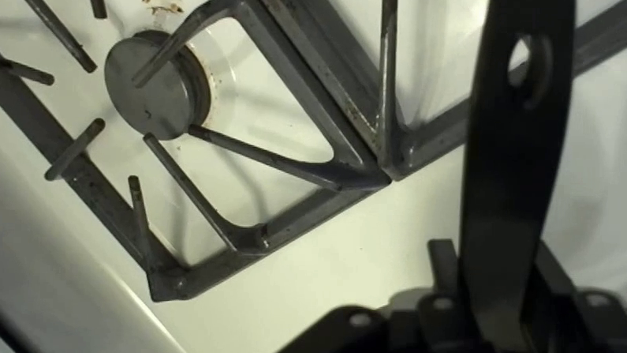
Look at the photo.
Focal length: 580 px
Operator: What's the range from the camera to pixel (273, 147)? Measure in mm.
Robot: About 398mm from the camera.
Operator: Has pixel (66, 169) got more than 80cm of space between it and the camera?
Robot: No
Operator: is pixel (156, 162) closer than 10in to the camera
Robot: No
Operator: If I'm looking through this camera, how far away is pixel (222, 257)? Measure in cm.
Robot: 45.6cm, roughly.
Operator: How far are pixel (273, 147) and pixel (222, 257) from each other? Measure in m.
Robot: It comes to 0.110m.
